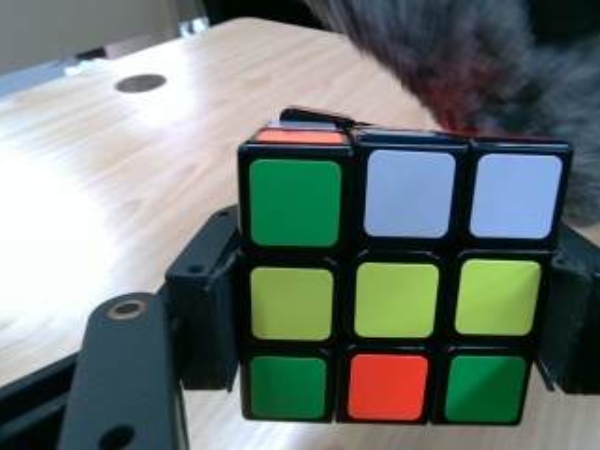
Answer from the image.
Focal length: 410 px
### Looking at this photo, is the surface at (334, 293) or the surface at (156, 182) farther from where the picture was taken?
surface at (156, 182)

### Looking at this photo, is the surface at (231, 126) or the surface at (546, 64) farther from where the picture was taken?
surface at (231, 126)

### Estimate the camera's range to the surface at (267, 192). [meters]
0.078

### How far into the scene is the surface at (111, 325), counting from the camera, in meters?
0.069

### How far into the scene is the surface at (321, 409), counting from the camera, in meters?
0.088

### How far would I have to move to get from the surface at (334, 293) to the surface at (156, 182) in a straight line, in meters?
0.232

